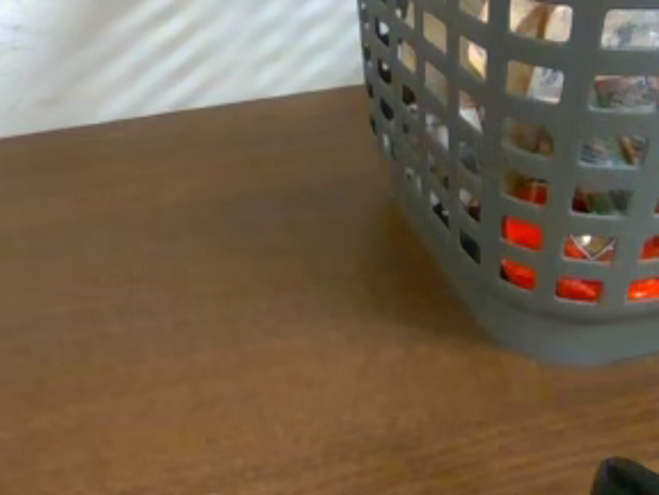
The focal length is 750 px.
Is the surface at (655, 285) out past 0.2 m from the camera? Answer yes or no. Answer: yes
